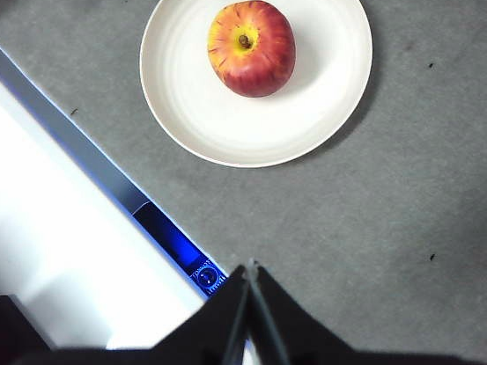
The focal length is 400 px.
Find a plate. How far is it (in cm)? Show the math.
Location: (231, 129)
Edges: (141, 76), (368, 76)
Apparent span = 368 - 141 = 227 px
Physical span ~ 19.9 cm
Distance from the camera = focal length * physical span / apparent span = 400 * 19.9 / 227 = 35.1 cm
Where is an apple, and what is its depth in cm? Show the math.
Location: (252, 50)
Edges: (208, 48), (295, 48)
Apparent span = 295 - 208 = 87 px
Physical span ~ 6.9 cm
Distance from the camera = focal length * physical span / apparent span = 400 * 6.9 / 87 = 31.7 cm
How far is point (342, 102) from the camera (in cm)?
34.2
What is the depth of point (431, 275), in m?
0.324
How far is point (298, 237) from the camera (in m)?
0.341
